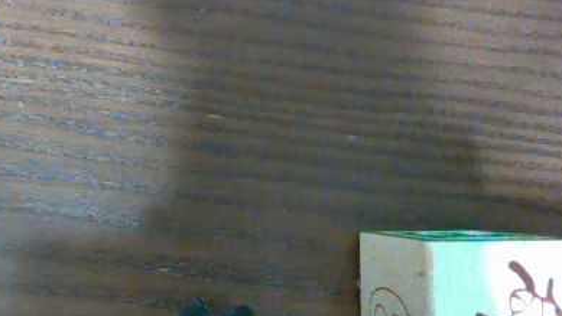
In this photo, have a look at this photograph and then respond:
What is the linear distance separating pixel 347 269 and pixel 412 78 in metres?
0.046

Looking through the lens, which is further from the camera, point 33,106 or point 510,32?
point 510,32

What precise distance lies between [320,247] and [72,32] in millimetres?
71

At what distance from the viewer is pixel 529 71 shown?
120 millimetres

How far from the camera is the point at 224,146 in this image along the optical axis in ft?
0.331

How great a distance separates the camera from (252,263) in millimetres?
100

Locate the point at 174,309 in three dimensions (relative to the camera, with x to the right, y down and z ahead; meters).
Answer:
(-0.022, 0.032, 0.095)

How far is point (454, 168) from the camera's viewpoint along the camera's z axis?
11.3cm

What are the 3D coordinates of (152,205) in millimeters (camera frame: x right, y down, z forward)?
(-27, 10, 96)

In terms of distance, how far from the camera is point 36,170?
0.091 metres

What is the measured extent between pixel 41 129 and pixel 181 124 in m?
0.029

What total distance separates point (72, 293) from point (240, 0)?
7.3 centimetres

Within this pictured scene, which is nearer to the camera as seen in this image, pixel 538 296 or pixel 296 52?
pixel 538 296

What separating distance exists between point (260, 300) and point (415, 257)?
0.034 m

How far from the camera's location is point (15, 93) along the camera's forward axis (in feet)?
0.301

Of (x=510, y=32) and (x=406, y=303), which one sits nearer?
(x=406, y=303)

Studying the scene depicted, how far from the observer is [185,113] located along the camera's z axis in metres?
0.100

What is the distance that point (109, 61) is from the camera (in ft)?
0.318

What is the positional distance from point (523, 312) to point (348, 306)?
0.034 meters

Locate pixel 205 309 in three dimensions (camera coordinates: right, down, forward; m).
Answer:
(-0.015, 0.031, 0.094)

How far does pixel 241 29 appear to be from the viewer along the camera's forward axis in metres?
0.104
